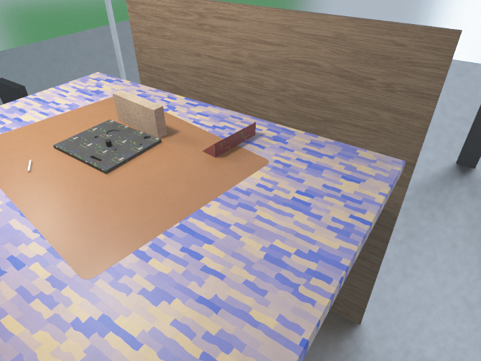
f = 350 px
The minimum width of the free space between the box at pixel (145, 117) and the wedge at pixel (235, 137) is 4.8 in.
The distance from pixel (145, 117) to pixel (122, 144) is 3.5 in.
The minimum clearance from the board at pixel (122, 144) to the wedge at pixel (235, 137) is 4.3 in.
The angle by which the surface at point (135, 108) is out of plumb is 0 deg.
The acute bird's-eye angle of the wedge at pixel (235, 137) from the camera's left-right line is 48 deg.
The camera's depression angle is 36 deg.
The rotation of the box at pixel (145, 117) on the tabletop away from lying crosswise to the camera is 39 deg.
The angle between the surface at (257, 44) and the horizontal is 90 deg.
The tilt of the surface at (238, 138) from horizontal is 90 deg.
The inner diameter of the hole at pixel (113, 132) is 1.3 in.
